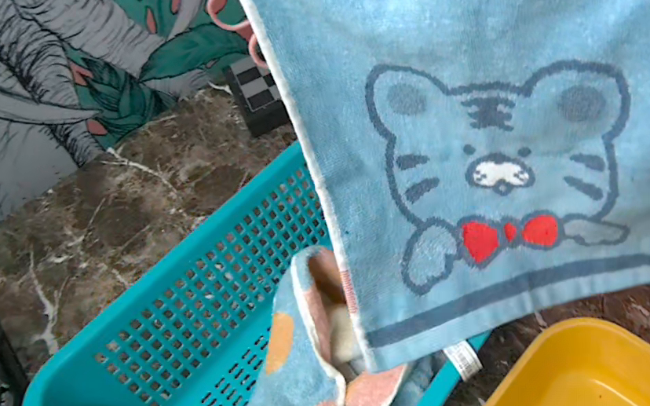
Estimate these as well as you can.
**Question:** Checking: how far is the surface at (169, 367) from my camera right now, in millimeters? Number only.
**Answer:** 494

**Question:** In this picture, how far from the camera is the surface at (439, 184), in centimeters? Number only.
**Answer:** 30

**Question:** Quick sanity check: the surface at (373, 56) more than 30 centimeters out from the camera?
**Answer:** nope

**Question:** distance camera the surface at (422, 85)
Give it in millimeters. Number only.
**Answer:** 254

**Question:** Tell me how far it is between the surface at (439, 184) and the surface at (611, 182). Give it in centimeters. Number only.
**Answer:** 10

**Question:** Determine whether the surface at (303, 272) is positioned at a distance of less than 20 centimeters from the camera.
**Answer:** nope

